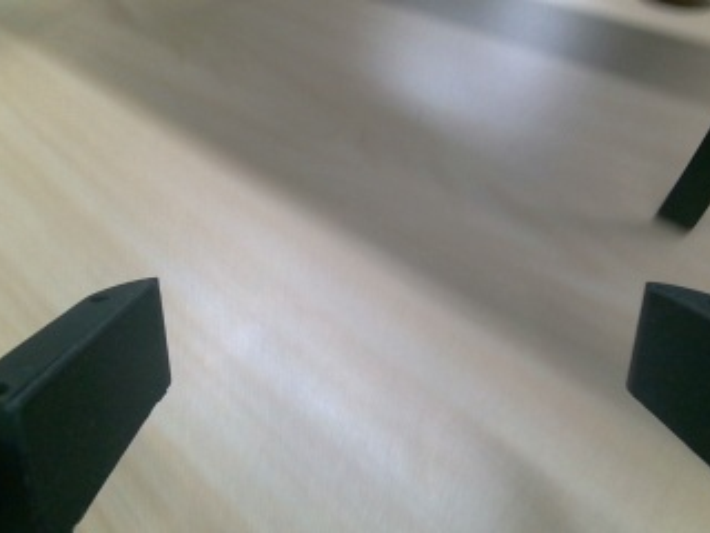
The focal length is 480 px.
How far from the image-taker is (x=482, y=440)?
103mm

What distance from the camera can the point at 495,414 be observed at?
0.107m

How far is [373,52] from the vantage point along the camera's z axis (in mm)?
228

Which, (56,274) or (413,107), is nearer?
(56,274)

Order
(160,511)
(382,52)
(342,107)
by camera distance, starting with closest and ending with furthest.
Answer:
(160,511)
(342,107)
(382,52)

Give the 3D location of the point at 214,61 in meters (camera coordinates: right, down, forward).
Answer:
(-0.065, -0.095, 0.222)

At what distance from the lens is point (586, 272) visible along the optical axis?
5.35 inches

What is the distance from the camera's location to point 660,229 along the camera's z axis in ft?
0.484

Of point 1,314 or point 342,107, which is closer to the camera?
point 1,314

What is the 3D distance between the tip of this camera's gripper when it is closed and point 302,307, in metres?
0.027

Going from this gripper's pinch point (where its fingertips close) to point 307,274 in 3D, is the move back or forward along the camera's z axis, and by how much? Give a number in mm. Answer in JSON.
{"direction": "forward", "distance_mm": 22}

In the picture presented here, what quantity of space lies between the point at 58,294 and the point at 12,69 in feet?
0.494

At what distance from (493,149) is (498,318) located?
0.251ft

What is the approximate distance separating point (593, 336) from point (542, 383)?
21 millimetres

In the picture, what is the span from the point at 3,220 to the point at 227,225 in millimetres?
70

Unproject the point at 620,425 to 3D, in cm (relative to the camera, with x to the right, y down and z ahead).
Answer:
(5.8, 3.5, 10.6)

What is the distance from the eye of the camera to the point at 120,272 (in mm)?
135

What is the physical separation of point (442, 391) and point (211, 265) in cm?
7.2

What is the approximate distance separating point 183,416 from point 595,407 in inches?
3.64

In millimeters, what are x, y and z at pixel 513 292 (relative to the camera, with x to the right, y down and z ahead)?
(43, 7, 131)

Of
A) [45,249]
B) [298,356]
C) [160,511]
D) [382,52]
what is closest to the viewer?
[160,511]

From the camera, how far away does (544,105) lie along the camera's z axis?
0.646 ft

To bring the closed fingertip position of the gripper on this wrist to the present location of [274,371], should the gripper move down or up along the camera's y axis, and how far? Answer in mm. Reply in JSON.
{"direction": "down", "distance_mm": 18}

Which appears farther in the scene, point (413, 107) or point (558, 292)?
point (413, 107)

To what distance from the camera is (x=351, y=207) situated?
0.154m

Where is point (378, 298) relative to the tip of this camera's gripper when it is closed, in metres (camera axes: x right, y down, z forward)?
(-0.002, 0.002, 0.016)

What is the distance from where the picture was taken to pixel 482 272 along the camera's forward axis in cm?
13.6
